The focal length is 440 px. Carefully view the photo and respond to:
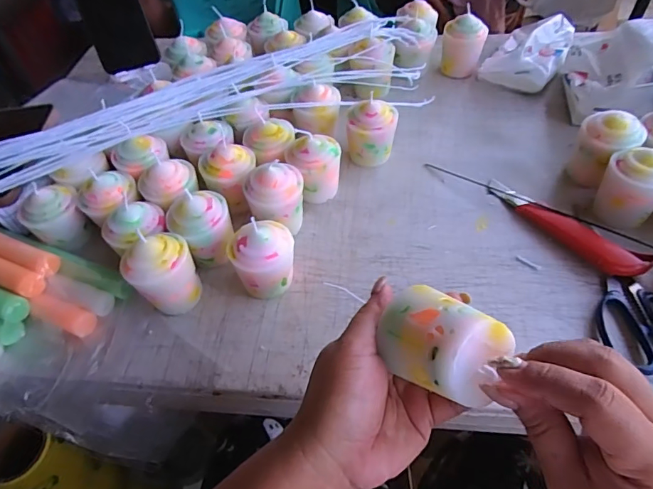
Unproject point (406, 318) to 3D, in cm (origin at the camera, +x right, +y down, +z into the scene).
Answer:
(4.5, 4.2, 25.3)

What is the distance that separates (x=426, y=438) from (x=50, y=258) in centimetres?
36.4

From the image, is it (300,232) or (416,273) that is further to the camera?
(300,232)

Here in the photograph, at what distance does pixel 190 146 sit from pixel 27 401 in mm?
285

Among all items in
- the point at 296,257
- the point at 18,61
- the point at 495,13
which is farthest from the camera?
the point at 18,61

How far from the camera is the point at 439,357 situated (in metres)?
0.23

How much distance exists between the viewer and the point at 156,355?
39.2 centimetres

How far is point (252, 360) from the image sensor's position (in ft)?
1.26

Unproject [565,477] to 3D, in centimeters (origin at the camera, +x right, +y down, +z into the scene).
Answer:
(11.2, 10.9, 20.8)

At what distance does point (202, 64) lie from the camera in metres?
0.57

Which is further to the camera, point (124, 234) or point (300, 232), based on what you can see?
point (300, 232)

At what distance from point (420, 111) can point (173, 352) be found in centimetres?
42.0

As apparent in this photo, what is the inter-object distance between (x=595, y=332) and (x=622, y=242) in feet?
0.36

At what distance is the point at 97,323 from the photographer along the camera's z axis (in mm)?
410

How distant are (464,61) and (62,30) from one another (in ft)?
5.70

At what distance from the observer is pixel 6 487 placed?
1.891ft

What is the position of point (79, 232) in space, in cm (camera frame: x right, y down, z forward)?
(-25.6, -1.2, 46.2)

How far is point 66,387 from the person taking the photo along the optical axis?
1.239ft

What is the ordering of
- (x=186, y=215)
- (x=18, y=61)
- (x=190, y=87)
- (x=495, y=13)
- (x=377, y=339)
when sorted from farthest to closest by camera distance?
(x=18, y=61)
(x=495, y=13)
(x=190, y=87)
(x=186, y=215)
(x=377, y=339)

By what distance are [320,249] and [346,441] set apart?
236 mm

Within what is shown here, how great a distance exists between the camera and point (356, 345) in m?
0.26

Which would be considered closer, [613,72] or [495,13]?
[613,72]

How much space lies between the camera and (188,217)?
0.40 meters
